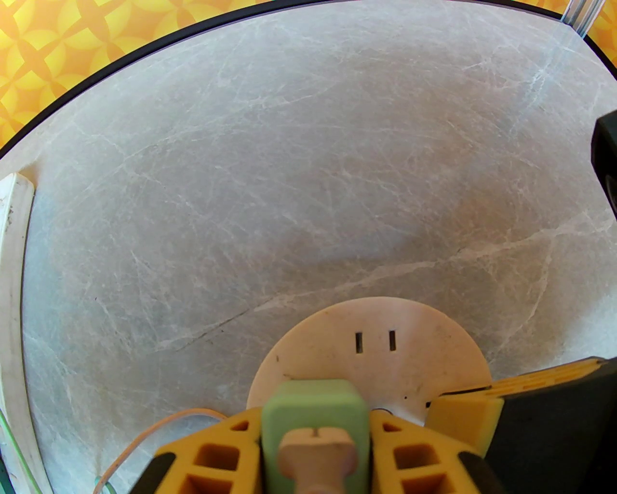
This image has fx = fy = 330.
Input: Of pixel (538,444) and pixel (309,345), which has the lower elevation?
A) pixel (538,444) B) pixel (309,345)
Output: B
